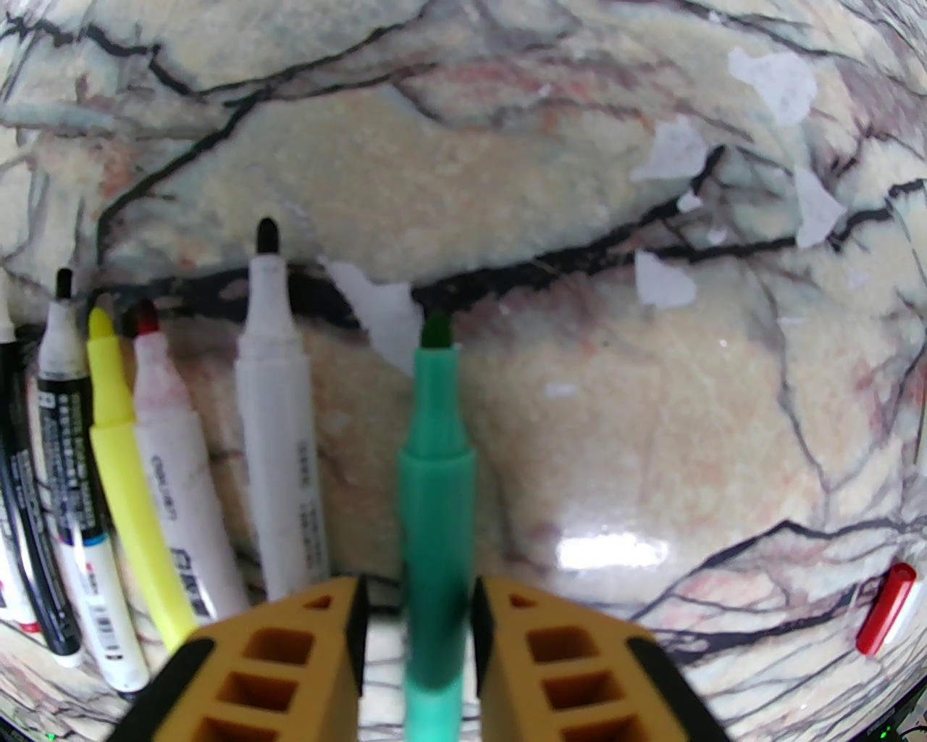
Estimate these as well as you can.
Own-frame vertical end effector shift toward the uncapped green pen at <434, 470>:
Up.
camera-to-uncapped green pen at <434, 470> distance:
8 cm.
